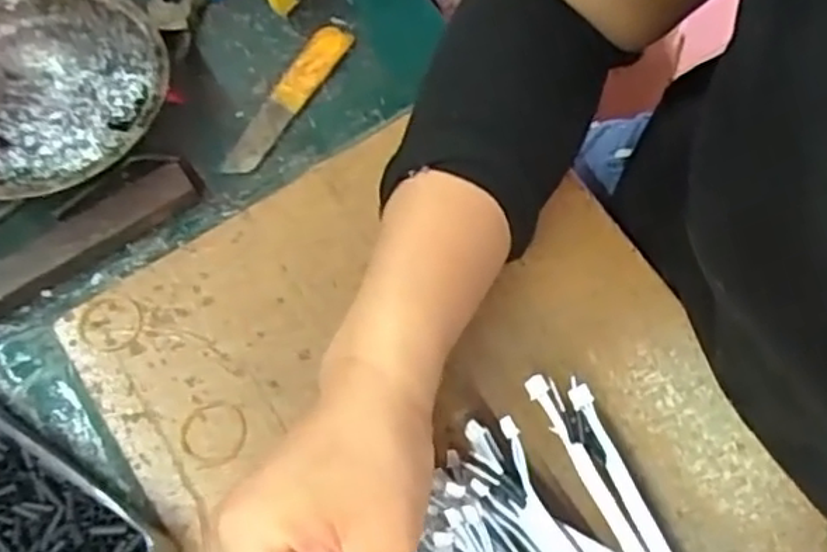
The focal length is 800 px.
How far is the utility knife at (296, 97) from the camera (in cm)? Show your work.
Edge pixels: (343, 25), (227, 174)
True size across the line of sight ≈ 10.0 cm
Size in pixels = √((343 - 227)² + (174 - 25)²) = 189 px
Distance from the camera = focal length · true size / size in pixels = 800 · 10.0 / 189 = 42.3 cm
